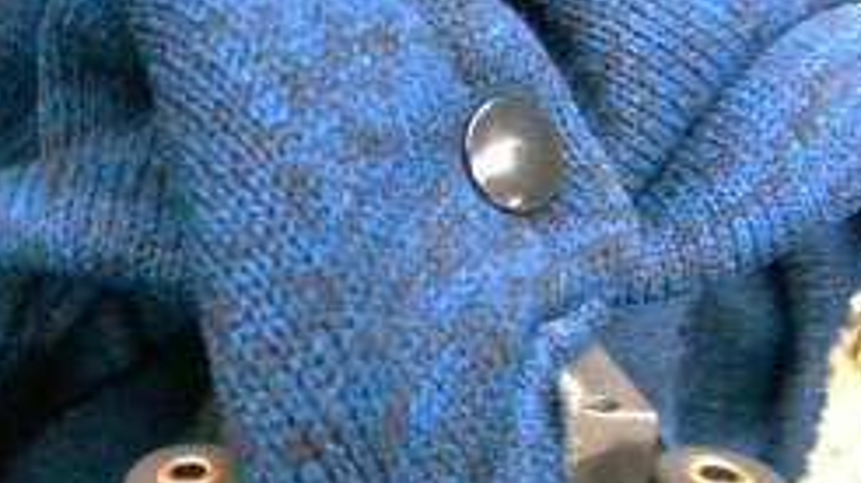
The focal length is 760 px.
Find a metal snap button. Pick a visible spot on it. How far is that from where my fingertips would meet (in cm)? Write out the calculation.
Where the fingertips would meet: at (404, 355), depth ≈ 11.4 cm
Metal snap button: at (512, 141), depth ≈ 7.6 cm
Ahead = object depth - fingertip depth = 7.6 - 11.4 = -3.8 cm
Right of the fingertips ≈ 0.8 cm
Down from the fingertips ≈ -2.4 cm
Total distance = √(ahead² + right² + down²) = √((-3.8)² + 0.8² + (-2.4)²) = 4.6 cm
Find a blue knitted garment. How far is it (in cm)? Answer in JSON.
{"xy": [299, 295], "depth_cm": 6.7}
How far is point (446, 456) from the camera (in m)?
0.069
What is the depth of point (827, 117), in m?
0.081
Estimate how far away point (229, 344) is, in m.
0.067
